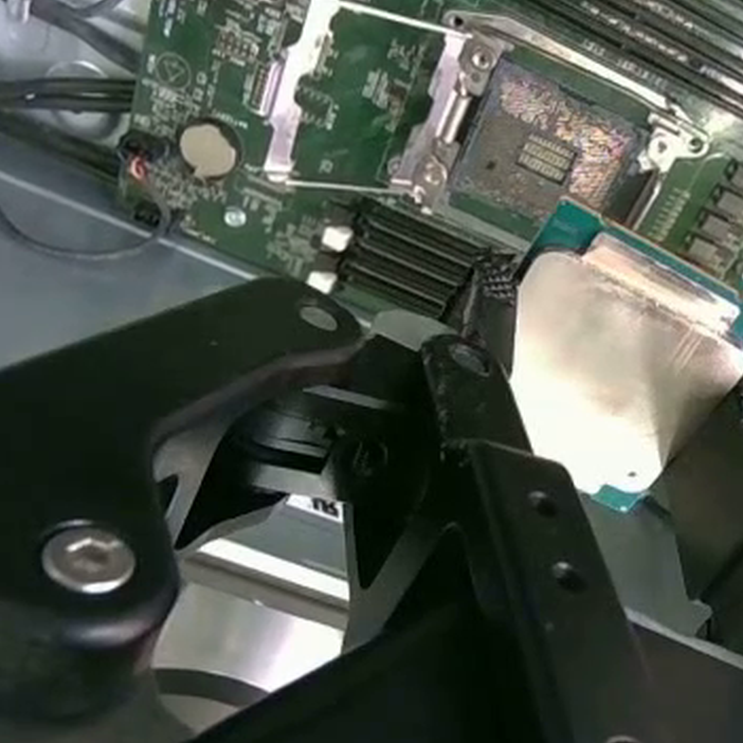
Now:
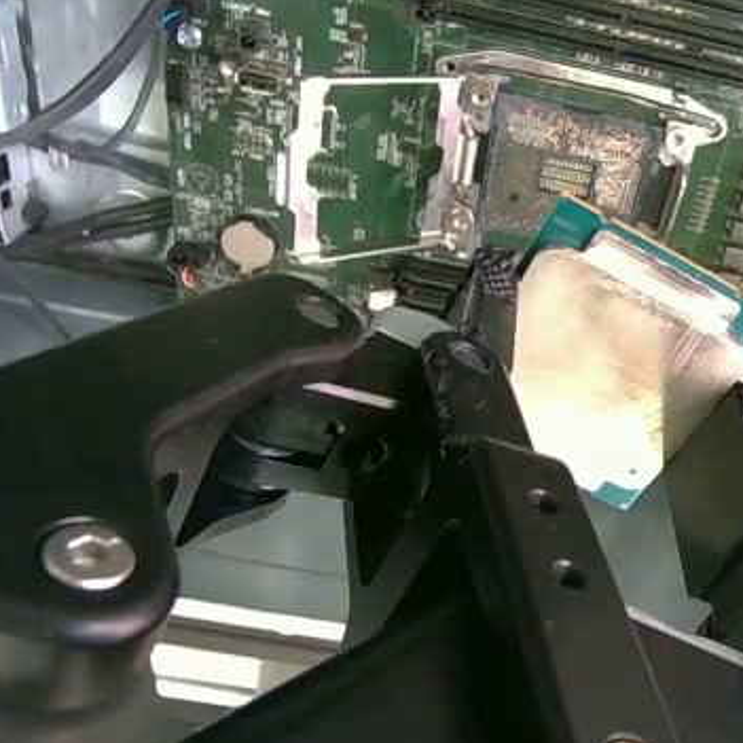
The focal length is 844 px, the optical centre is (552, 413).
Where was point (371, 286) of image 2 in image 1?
[327, 221]
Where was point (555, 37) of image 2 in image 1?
[567, 18]
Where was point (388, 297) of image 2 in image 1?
[344, 236]
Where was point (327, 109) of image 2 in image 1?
[326, 32]
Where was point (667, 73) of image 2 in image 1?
[665, 80]
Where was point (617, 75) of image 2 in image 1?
[617, 70]
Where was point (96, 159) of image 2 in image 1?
[59, 22]
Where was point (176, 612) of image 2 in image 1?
hidden
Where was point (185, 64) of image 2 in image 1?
out of view
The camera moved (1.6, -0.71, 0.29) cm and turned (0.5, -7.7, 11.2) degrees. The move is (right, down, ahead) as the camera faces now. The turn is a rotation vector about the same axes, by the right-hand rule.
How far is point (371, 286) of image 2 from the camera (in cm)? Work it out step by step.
In image 1: (327, 221)
Lens distortion: small
Without the rotation = (327, 221) rotated by (-0.5, 7.7, -11.2) degrees = (414, 269)
Parallax in x = 414 - 371 = 43 px
Pixels from centre = 414 - 552 = -138 px
Depth = (focal length * move right - pixels from centre * move ahead) / parallax = (844 * 1.6 - (-138) * 0.29) / 43 = (1350.4 - (-40.02)) / 43 = 1390.42 / 43 = 32.3 cm
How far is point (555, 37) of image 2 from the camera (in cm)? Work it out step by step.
In image 1: (567, 18)
Lens distortion: small
Without the rotation = (567, 18) rotated by (-0.5, 7.7, -11.2) degrees = (603, 18)
Parallax in x = 603 - 555 = 48 px
Pixels from centre = 603 - 552 = 51 px
Depth = (focal length * move right - pixels from centre * move ahead) / parallax = (844 * 1.6 - 51 * 0.29) / 48 = (1350.4 - 14.79) / 48 = 1335.61 / 48 = 27.8 cm
